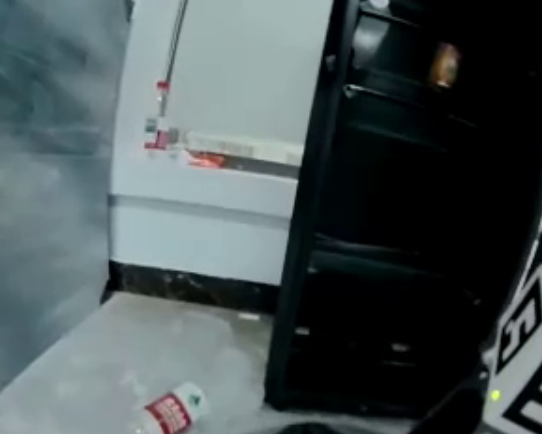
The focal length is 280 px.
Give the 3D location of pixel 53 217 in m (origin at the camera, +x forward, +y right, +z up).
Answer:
(0.544, -0.465, 0.020)

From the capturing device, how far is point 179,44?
3.200 ft

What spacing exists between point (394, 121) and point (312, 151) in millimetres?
338

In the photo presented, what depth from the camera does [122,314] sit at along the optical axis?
0.69 metres

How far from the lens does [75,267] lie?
0.62 m

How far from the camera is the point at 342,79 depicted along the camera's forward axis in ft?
1.21

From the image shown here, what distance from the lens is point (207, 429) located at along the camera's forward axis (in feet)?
1.23

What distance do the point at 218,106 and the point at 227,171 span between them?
13.88 inches

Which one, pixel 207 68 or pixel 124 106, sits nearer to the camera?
pixel 124 106

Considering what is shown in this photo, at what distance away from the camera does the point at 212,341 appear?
0.64m

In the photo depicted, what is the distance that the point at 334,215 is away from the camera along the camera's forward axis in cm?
64.9

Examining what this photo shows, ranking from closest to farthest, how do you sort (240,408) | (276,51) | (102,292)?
(240,408) → (102,292) → (276,51)

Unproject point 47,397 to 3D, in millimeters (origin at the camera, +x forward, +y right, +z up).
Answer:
(371, -412, -294)

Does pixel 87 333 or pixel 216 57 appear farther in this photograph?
pixel 216 57

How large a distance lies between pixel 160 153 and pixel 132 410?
26.08 inches

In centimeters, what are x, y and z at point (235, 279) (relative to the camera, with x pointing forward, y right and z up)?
(80.4, -10.5, -17.6)

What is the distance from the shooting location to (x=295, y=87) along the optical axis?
98.0cm

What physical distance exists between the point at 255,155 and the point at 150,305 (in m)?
0.60

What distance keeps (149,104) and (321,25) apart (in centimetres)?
63.6

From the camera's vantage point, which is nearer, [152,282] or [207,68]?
[152,282]

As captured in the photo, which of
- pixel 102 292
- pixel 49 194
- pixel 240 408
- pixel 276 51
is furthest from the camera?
pixel 276 51

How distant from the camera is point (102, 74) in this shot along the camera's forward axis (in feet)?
2.25

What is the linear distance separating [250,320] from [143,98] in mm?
733
